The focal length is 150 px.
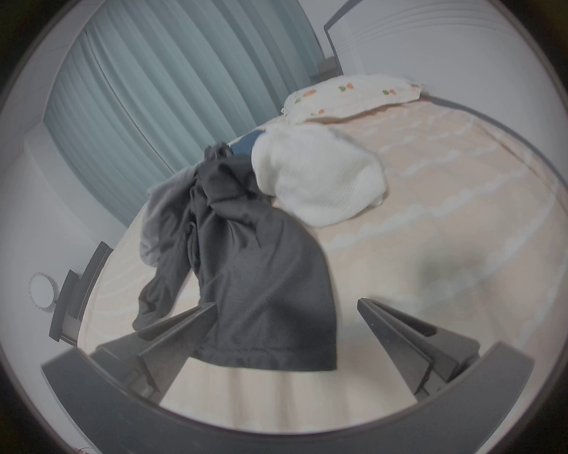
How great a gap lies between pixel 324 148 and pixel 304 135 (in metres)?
0.028

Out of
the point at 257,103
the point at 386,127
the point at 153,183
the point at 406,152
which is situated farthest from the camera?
the point at 153,183

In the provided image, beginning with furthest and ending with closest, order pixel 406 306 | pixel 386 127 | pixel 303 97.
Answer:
1. pixel 303 97
2. pixel 386 127
3. pixel 406 306

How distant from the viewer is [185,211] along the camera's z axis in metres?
0.266

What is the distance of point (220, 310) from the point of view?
137mm

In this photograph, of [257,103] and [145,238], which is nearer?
[145,238]

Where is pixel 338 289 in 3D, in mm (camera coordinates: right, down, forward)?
(44, 50, 114)

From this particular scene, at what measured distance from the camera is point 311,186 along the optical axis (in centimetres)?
14.8

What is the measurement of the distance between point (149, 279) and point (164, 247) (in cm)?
9.9

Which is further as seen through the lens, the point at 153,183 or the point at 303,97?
the point at 153,183

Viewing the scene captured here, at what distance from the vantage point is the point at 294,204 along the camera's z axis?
171 millimetres

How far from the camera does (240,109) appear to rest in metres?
1.029

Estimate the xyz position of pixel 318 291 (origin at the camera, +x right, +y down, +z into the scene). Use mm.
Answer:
(28, 51, 115)

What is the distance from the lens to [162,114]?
93.0 centimetres

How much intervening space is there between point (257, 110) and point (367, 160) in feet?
4.278

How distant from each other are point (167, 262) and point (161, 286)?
0.138 ft

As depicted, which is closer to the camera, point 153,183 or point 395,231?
point 395,231

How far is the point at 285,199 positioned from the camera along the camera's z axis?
0.574ft

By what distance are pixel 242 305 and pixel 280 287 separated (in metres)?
0.041

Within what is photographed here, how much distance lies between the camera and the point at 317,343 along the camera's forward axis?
3.51 inches

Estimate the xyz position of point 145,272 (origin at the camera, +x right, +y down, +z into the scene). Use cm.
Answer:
(-33.4, 11.0, 28.5)

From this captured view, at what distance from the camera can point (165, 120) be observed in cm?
97.5

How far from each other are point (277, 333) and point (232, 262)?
3.93 inches
